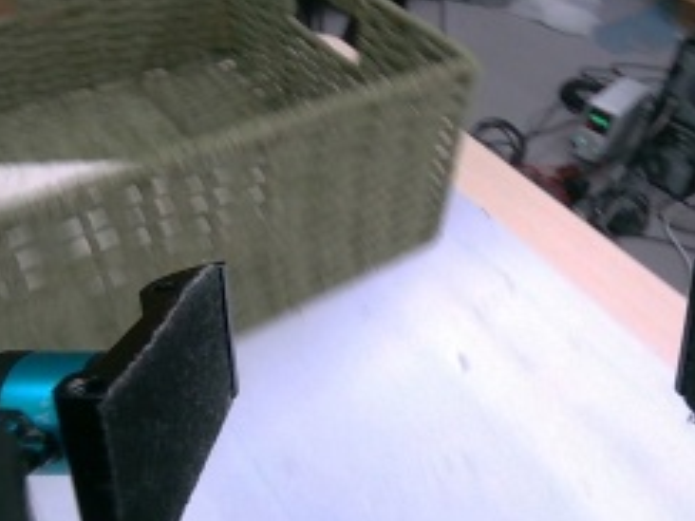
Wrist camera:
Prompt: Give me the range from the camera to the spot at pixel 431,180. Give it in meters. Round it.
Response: Roughly 0.33 meters from the viewpoint.

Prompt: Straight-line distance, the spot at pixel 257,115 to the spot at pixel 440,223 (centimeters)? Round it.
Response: roughly 16 centimeters

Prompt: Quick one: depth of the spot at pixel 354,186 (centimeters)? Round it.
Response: Its depth is about 30 centimeters.

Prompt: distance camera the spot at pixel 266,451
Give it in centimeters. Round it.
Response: The depth is 28 centimeters.

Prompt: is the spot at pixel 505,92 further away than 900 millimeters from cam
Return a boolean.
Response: True

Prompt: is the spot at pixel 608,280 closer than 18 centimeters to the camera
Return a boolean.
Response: False

